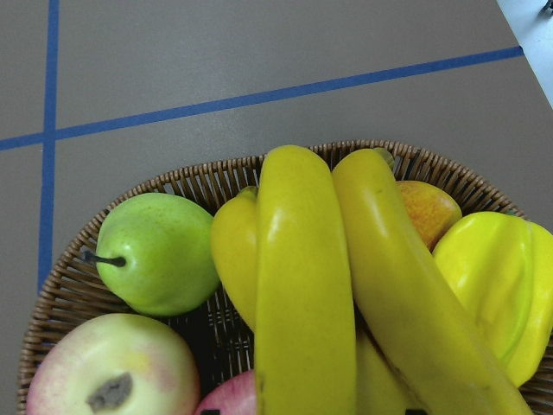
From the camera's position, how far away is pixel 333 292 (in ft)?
0.478

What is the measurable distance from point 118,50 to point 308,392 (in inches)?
13.09

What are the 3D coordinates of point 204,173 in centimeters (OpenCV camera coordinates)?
(-4.8, -2.2, 26.3)

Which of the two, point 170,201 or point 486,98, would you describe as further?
point 486,98

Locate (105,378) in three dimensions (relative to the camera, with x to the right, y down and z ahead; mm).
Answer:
(-78, 78, 181)

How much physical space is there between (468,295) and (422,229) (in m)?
0.045

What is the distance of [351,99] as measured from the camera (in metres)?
0.326

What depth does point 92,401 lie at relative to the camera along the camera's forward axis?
0.176 m

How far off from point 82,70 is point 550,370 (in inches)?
15.81

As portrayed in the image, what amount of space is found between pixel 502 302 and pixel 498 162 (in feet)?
0.506

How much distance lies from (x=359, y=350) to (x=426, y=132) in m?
0.207

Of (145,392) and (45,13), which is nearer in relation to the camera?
(145,392)

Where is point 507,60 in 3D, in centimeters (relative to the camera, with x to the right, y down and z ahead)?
(19.5, -12.3, 33.5)

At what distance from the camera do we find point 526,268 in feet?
0.608

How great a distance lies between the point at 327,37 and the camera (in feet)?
1.149

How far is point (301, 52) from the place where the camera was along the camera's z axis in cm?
34.5

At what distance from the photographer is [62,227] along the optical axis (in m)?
0.296

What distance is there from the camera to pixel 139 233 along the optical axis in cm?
19.3

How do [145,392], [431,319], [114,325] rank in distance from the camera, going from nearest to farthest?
[431,319] < [145,392] < [114,325]

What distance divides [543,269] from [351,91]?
200 millimetres

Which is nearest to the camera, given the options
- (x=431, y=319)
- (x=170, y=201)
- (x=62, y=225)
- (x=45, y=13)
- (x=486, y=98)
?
(x=431, y=319)

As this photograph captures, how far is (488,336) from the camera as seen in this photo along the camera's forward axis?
183 mm

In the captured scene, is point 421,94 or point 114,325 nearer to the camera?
point 114,325
